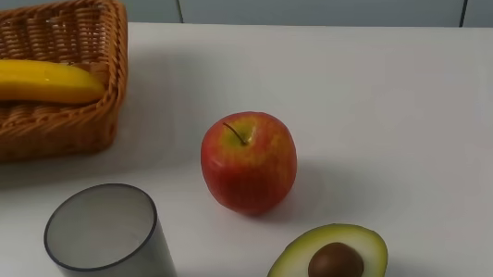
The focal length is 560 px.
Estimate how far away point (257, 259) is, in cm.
45.9
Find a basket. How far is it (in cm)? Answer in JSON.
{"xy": [88, 125], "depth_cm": 50.5}
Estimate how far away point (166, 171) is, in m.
0.53
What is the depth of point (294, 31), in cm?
68.0
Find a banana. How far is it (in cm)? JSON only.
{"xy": [46, 83], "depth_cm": 55.5}
